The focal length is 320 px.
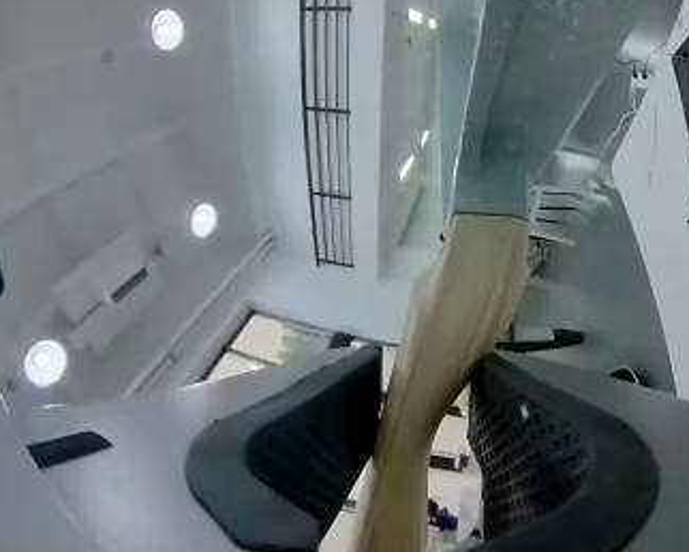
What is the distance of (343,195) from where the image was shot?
5317 mm

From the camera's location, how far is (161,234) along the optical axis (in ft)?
16.130

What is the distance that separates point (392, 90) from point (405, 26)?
1147 mm

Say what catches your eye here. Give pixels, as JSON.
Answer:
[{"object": "pan", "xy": [529, 35]}]

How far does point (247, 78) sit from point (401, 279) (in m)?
4.389

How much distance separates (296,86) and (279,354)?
13.909 feet

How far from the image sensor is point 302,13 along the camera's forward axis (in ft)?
12.276

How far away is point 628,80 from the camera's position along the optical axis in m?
1.336

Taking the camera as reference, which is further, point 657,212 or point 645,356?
point 645,356

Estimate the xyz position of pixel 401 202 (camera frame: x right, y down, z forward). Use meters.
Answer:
(1.098, -1.438, 6.234)

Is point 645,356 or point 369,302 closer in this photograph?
point 645,356

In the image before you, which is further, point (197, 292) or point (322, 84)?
point (197, 292)

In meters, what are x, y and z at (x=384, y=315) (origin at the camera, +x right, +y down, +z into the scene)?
(0.644, 0.668, 5.499)

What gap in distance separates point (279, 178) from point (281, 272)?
176.0cm

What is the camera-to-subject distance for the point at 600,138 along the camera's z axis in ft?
5.984

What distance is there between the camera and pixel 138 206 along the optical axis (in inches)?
175.51

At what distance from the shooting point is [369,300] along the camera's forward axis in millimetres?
5720

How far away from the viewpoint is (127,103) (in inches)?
149.65
